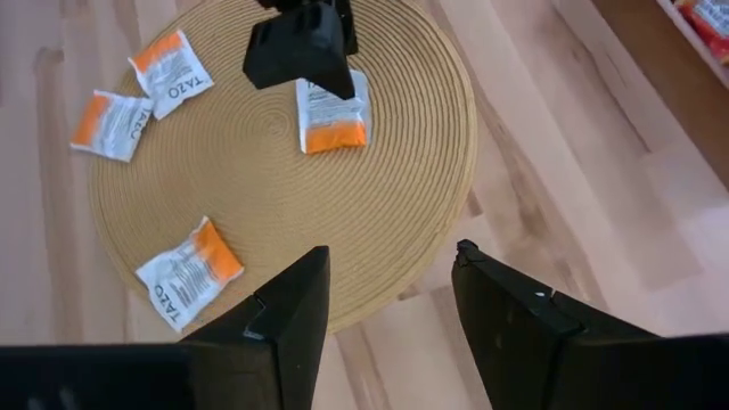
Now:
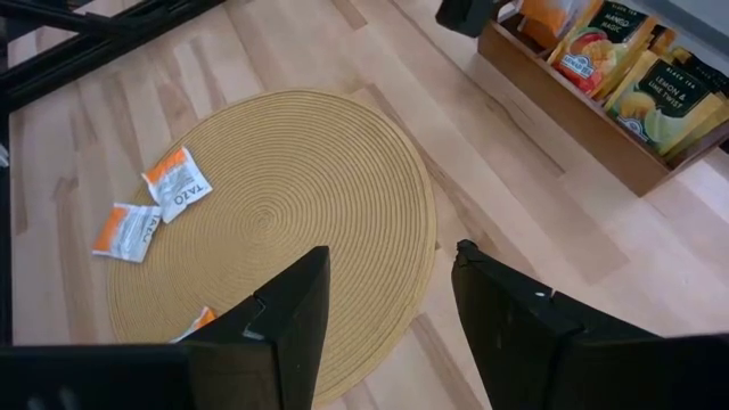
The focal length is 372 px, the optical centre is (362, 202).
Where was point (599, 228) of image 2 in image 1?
[675, 227]
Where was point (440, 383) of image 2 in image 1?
[453, 364]
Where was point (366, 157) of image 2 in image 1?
[412, 88]
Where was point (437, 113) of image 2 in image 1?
[508, 49]
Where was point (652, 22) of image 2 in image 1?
out of view
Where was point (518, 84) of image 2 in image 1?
[618, 31]
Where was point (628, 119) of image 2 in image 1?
out of view
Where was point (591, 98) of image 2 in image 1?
[722, 64]
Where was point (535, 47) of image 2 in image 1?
out of view
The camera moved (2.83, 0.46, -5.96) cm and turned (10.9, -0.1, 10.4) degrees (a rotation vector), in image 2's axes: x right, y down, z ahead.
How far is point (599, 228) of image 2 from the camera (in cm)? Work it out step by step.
Match in image 1: (675, 227)
Lens distortion: small
Corrected for the turn = (675, 227) rotated by (-10.9, 0.1, -10.4) degrees = (687, 241)
Disparity in x = 687 - 599 = 88 px
Pixels from centre = 687 - 362 = 325 px
Depth = (focal length * move right - pixels from centre * move ahead) / disparity = (372 * 2.83 - 325 * (-5.96)) / 88 = (1052.76 - (-1937)) / 88 = 2989.76 / 88 = 34.0 cm
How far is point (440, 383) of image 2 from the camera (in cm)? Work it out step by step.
Match in image 1: (453, 364)
Lens distortion: small
Corrected for the turn = (453, 364) rotated by (-10.9, 0.1, -10.4) degrees = (501, 434)
Disparity in x = 501 - 440 = 61 px
Pixels from centre = 501 - 362 = 139 px
Depth = (focal length * move right - pixels from centre * move ahead) / disparity = (372 * 2.83 - 139 * (-5.96)) / 61 = (1052.76 - (-828.44)) / 61 = 1881.2 / 61 = 30.8 cm
